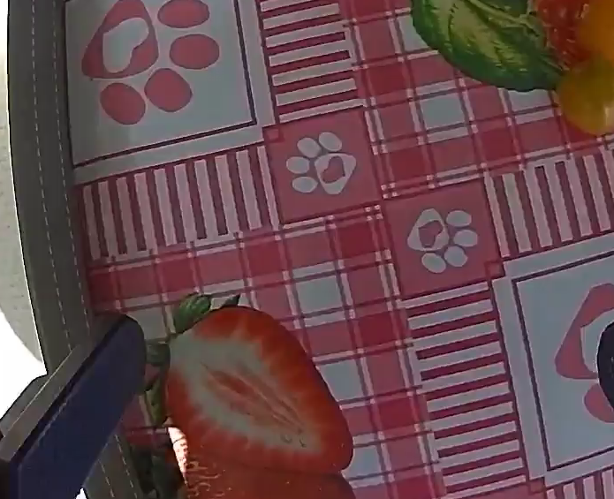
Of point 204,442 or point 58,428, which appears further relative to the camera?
point 204,442

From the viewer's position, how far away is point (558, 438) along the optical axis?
0.145 metres

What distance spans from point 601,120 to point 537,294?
0.053 m

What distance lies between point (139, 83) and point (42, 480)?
0.124 m

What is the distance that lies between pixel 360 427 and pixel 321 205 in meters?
0.066

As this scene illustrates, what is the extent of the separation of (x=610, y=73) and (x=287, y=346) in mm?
119

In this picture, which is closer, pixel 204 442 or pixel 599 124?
pixel 599 124

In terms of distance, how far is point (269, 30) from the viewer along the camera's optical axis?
6.17 inches

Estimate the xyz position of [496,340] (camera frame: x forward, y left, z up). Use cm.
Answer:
(14.8, -5.3, -2.7)

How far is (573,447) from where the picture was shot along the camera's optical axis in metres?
0.145

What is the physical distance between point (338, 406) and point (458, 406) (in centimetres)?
3.4

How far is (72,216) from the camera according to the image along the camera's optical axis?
0.159 m

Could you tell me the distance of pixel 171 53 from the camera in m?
0.160

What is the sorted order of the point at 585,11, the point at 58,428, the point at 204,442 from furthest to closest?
the point at 204,442, the point at 585,11, the point at 58,428

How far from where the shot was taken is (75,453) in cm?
8.6

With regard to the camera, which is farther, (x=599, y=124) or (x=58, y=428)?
(x=599, y=124)

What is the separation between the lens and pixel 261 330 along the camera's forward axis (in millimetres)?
157

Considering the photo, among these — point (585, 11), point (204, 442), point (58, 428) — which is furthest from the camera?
point (204, 442)

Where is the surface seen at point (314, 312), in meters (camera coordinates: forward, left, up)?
(0.155, -0.002, -0.018)

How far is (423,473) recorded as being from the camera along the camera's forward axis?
151 millimetres

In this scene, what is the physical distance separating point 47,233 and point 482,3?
14.5cm

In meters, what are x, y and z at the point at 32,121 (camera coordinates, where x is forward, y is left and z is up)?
(0.139, 0.080, 0.033)

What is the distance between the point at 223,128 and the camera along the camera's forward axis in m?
0.158
